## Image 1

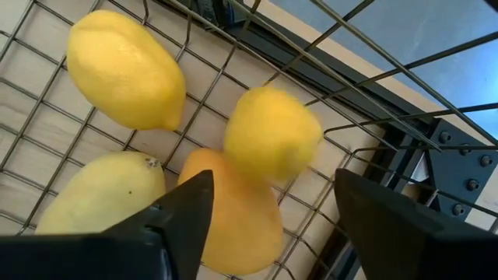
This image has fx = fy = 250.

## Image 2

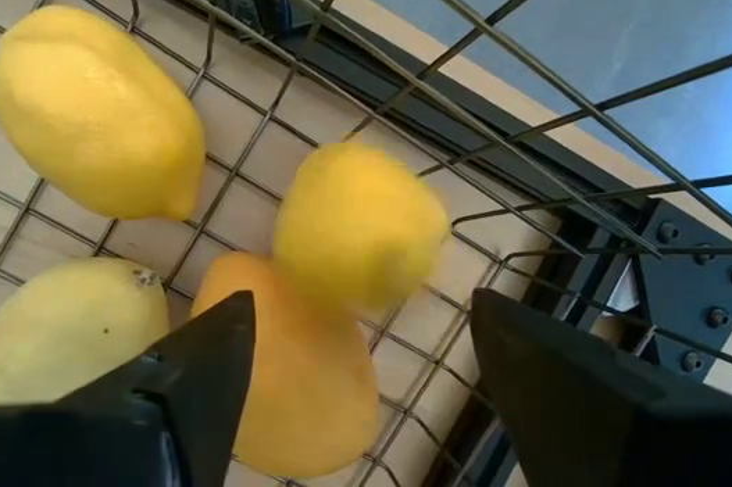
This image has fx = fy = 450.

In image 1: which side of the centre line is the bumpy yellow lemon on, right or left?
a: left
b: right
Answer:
a
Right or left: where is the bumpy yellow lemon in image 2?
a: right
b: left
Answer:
b
